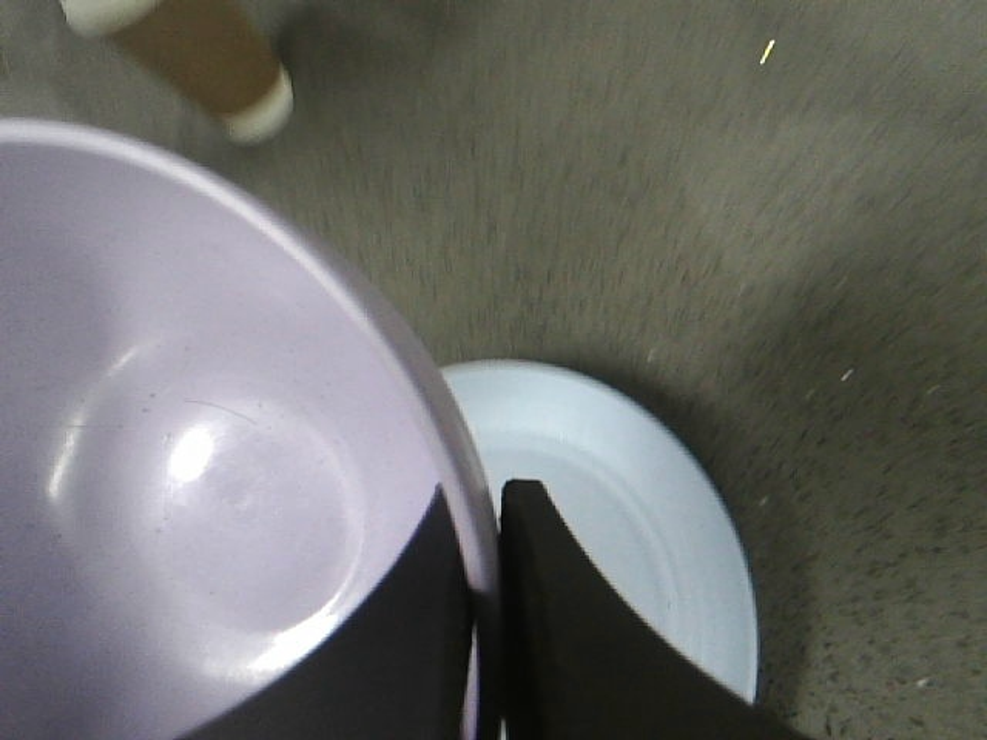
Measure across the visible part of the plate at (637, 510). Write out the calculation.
True size: about 16.0 cm
Endpoints: (451, 366), (753, 601)
Size in pixels = sqrt((753 - 451)^2 + (601 - 366)^2) = 383 px
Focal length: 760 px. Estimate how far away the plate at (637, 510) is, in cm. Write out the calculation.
Distance = focal length * true size / size in pixels = 760 * 16.0 / 383 = 31.7 cm
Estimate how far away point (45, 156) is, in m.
0.114
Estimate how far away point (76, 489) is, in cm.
15.3
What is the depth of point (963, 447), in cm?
30.4
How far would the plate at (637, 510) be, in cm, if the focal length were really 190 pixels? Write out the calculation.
Distance = focal length * true size / size in pixels = 190 * 16.0 / 383 = 7.9 cm
